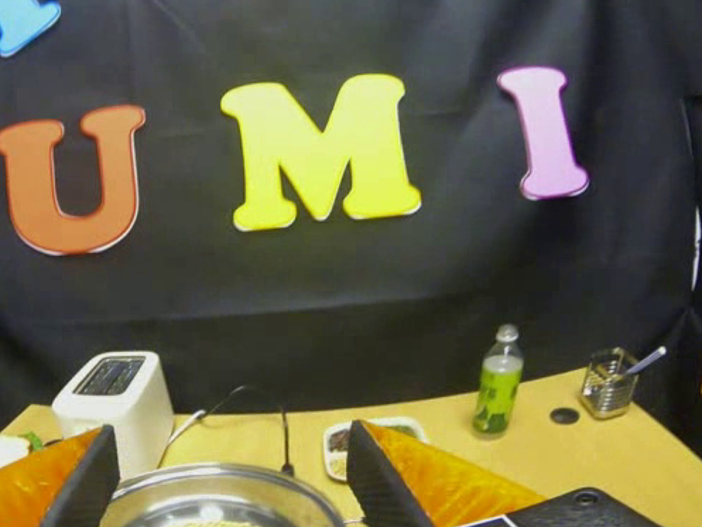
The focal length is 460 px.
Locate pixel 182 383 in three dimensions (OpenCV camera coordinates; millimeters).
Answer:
(-313, 269, 802)

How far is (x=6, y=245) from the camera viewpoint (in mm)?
688

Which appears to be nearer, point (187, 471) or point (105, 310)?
point (187, 471)

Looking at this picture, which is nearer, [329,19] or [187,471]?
[187,471]

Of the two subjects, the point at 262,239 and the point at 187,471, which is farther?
the point at 262,239

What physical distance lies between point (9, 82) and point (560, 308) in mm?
1251

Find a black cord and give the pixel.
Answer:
[287, 464]

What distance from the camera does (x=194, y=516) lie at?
1.357ft

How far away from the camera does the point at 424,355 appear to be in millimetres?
879

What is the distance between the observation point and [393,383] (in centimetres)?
88.1

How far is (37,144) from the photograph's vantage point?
2.173 ft

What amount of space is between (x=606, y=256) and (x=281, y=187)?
72.7 cm

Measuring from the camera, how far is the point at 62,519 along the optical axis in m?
0.074

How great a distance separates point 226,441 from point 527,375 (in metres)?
0.653

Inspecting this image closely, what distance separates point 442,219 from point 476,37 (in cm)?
41.0

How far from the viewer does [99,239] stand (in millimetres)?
726

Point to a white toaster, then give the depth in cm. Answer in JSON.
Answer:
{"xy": [116, 401], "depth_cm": 50.9}

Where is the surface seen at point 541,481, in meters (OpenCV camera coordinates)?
(0.284, 0.334, 0.521)

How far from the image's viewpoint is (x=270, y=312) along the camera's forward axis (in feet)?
2.640
